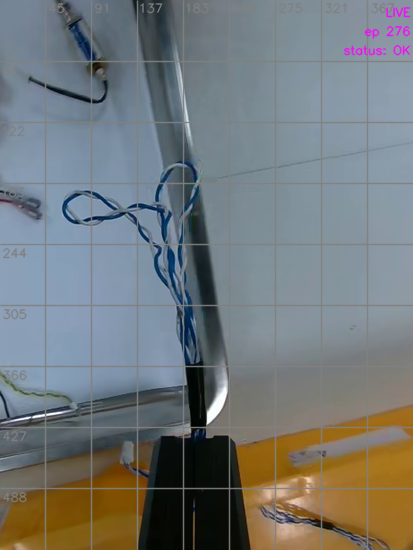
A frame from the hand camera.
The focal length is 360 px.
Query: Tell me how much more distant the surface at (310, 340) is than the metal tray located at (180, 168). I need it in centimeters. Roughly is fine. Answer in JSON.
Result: {"result_cm": 6}
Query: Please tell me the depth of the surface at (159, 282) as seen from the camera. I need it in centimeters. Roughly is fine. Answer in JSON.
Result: {"result_cm": 27}
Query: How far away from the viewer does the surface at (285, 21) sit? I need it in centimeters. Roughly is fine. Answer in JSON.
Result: {"result_cm": 25}
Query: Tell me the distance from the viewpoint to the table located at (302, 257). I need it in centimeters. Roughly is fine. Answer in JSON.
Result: {"result_cm": 28}
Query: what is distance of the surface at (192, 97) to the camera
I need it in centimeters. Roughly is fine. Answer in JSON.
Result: {"result_cm": 25}
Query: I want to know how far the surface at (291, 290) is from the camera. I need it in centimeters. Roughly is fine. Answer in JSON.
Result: {"result_cm": 28}
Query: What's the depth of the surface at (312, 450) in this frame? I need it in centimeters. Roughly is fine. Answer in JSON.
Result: {"result_cm": 27}
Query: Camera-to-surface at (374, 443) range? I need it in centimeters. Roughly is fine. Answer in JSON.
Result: {"result_cm": 26}
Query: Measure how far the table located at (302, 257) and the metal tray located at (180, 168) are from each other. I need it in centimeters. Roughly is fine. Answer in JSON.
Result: {"result_cm": 12}
